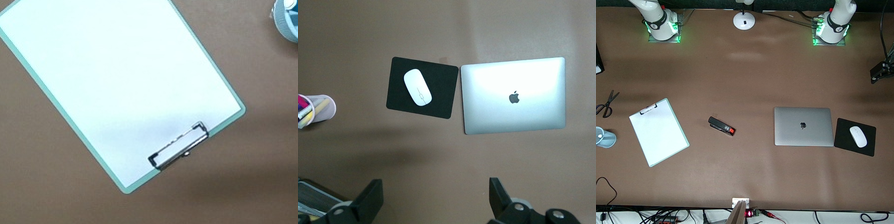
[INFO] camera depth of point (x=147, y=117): 566mm
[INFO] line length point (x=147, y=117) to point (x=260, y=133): 163mm
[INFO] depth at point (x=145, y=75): 558mm
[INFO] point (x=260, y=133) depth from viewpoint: 542mm
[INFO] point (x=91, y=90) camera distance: 576mm
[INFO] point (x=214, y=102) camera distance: 545mm
